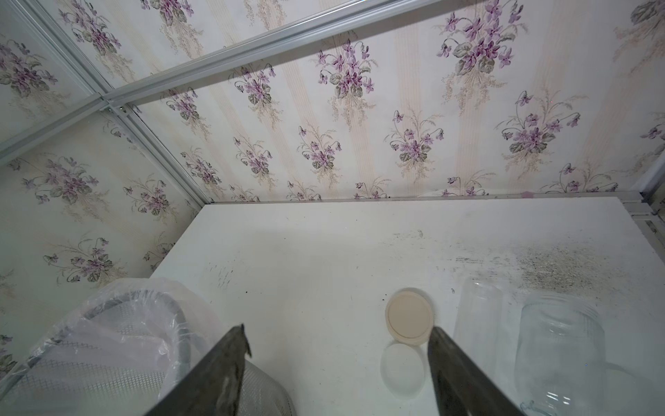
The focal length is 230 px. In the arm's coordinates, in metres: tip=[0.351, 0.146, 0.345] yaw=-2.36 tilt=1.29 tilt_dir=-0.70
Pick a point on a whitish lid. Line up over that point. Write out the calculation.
Whitish lid: at (402, 371)
Spot straight below the gripper: below the picture
Gap right in the picture: about 0.005 m
Gap up in the picture: about 0.065 m
Picture right, in the arm's axes = (cos(yaw), sin(yaw)) = (cos(-2.36), sin(-2.36)) = (-0.710, -0.704)
Picture up, in the arm's axes = (-sin(yaw), cos(yaw)) = (0.704, -0.710)
Move = gap right * picture right + gap up * picture up = 0.005 * (-0.710, -0.704) + 0.065 * (0.704, -0.710) = (0.042, -0.050) m
Goal = tip + move = (0.351, 0.146) + (0.042, -0.050) = (0.393, 0.096) m
Length of the move = sqrt(0.042^2 + (-0.050)^2) = 0.065 m
Lined up before moving (within 0.02 m)? 0.065 >= 0.02, so no
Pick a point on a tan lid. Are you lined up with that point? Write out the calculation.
Tan lid: at (407, 316)
Spot straight below the gripper: below the picture
Gap right in the picture: about 0.029 m
Gap up in the picture: about 0.140 m
Picture right, in the arm's axes = (cos(yaw), sin(yaw)) = (cos(-2.36), sin(-2.36)) = (-0.710, -0.704)
Picture up, in the arm's axes = (-sin(yaw), cos(yaw)) = (0.704, -0.710)
Move = gap right * picture right + gap up * picture up = 0.029 * (-0.710, -0.704) + 0.140 * (0.704, -0.710) = (0.078, -0.120) m
Goal = tip + move = (0.351, 0.146) + (0.078, -0.120) = (0.429, 0.026) m
Length of the move = sqrt(0.078^2 + (-0.120)^2) = 0.143 m
Lined up (within 0.02 m)? 0.143 >= 0.02, so no
